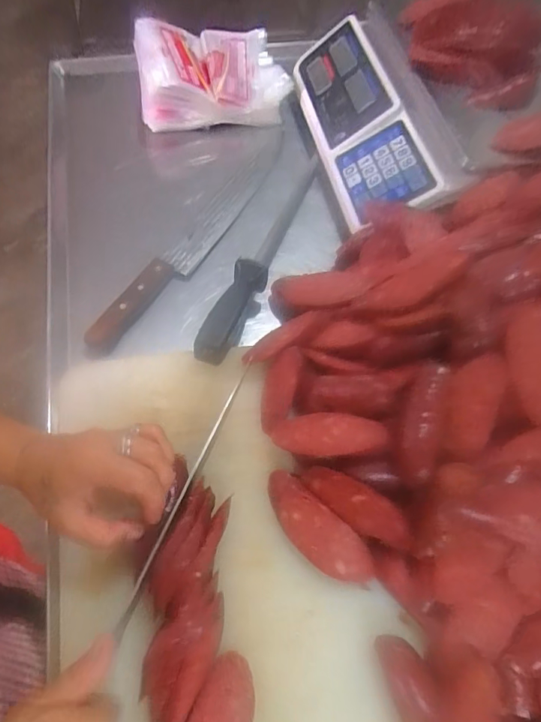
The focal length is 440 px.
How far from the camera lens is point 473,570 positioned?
12.17 inches

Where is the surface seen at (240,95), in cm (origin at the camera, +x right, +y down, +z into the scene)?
(-4.9, -35.1, 66.6)

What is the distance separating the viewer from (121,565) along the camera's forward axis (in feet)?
0.99

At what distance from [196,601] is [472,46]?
675mm

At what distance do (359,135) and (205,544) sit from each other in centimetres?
52.1

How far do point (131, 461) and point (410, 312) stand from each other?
26.9 cm

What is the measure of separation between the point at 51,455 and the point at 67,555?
8.0cm

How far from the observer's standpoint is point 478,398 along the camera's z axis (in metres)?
0.35

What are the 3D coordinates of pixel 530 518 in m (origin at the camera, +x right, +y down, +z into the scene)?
(0.163, 0.104, 0.298)

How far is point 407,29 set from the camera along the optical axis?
648 mm

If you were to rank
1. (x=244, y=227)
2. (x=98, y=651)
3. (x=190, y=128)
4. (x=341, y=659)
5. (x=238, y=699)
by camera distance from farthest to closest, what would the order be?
(x=190, y=128)
(x=244, y=227)
(x=341, y=659)
(x=238, y=699)
(x=98, y=651)

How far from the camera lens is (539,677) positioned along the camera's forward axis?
295mm

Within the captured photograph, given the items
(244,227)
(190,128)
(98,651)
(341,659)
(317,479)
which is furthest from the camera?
(190,128)

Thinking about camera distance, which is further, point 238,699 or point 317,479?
point 317,479

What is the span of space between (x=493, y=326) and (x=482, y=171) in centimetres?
23.9

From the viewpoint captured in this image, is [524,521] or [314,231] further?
[314,231]

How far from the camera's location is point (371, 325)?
0.43m

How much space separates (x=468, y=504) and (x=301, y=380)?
0.16 metres

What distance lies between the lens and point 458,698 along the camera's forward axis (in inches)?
10.94

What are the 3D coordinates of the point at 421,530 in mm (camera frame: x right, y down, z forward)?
(106, 125, 323)

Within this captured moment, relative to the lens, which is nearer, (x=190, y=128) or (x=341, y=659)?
(x=341, y=659)

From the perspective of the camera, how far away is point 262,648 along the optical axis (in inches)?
11.36

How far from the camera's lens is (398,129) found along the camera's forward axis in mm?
586
